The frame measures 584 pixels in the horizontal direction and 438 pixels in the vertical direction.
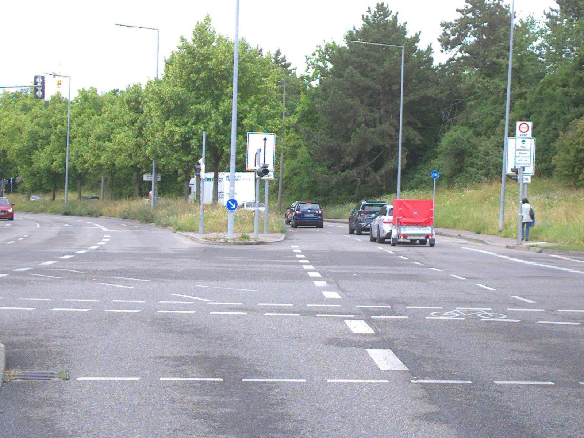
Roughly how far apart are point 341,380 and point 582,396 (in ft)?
6.48

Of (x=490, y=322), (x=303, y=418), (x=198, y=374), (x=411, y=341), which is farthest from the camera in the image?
(x=490, y=322)

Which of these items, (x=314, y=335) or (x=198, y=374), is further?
(x=314, y=335)

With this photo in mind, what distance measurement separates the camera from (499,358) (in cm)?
1201

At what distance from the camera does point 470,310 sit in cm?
1747

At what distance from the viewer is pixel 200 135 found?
60.9 m

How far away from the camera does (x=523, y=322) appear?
51.4 ft

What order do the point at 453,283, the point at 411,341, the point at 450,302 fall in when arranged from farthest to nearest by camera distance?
the point at 453,283 > the point at 450,302 > the point at 411,341

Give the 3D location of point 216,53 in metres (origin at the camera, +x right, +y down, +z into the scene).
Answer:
(-3.73, -8.17, 62.16)

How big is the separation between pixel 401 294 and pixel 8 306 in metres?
6.67

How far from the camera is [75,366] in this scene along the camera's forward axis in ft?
36.3

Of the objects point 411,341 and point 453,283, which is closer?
point 411,341

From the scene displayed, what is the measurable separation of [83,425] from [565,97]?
74578 millimetres

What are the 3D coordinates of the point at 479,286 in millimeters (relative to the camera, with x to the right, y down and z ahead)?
(3412, 1225, 22763)

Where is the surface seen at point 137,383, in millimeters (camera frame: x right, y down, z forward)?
(-1262, 1329, 10199)

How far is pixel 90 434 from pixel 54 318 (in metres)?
7.43

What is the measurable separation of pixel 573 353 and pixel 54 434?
6116 mm

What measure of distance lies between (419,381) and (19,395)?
3260 mm

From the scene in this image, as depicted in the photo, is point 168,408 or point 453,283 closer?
point 168,408

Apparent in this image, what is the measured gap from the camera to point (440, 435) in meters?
8.12

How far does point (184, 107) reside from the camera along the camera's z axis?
201 ft

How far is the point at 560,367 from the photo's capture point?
37.5 feet

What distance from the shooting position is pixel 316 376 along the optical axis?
10626mm
